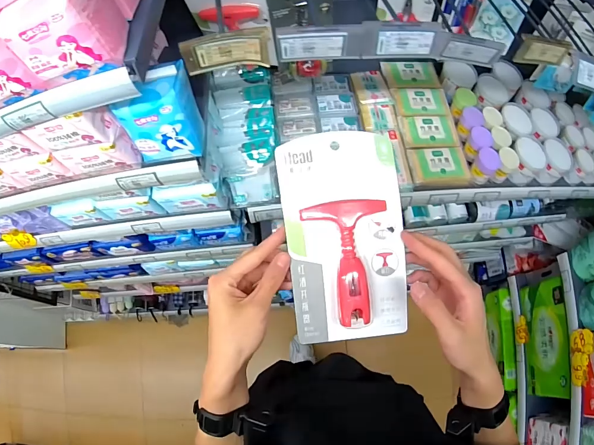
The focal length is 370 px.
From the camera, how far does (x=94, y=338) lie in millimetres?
1537

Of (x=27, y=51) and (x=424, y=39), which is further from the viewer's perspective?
(x=424, y=39)

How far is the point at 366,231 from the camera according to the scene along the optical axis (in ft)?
1.264

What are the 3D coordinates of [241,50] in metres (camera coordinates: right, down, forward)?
(-0.047, -0.165, 0.321)

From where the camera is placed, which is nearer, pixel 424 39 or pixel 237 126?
pixel 424 39

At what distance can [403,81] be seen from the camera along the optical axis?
70.4 centimetres

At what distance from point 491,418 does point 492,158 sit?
0.452 m

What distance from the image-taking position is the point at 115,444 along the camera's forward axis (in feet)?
4.482

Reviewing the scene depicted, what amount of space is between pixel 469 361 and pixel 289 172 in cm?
26.6

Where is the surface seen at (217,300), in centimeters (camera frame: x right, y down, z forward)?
(-7.9, 7.7, 35.6)

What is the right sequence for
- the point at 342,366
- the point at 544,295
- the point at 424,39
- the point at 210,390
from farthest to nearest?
the point at 544,295, the point at 342,366, the point at 210,390, the point at 424,39

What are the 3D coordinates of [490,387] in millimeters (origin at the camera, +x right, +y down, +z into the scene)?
(219, 169, 334)

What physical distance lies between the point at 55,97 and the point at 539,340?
1.428 meters

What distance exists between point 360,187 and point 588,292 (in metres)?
0.934

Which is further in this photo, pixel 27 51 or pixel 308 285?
pixel 308 285

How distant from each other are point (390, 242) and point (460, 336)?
0.123m

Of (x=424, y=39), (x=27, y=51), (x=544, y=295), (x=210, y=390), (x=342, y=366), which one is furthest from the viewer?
(x=544, y=295)

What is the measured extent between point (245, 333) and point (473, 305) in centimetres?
23.0

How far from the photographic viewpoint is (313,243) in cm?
38.0

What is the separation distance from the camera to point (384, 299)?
390 mm

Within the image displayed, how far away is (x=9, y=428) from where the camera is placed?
1.357 m

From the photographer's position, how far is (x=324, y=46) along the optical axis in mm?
329

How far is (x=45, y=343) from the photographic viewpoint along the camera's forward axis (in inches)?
62.26
